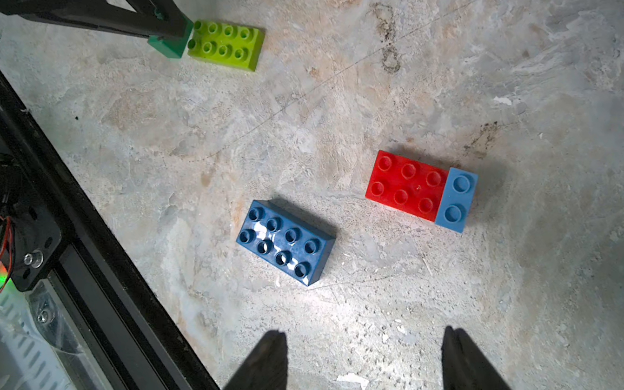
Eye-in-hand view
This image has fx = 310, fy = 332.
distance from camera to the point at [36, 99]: 13.9 inches
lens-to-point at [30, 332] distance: 13.2 inches
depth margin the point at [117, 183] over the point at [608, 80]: 5.7 inches
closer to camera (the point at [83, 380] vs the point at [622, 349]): The point at [622, 349]
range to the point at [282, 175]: 9.6 inches
